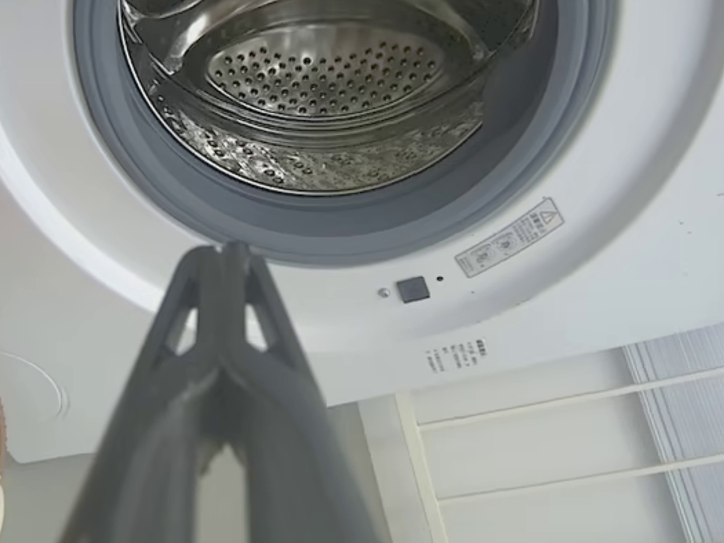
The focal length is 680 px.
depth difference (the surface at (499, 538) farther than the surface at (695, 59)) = 1.68 m
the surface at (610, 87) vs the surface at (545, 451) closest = the surface at (610, 87)
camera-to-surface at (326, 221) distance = 0.55 m
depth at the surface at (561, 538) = 2.10 m
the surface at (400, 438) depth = 2.24 m
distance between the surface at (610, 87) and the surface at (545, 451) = 1.83 m
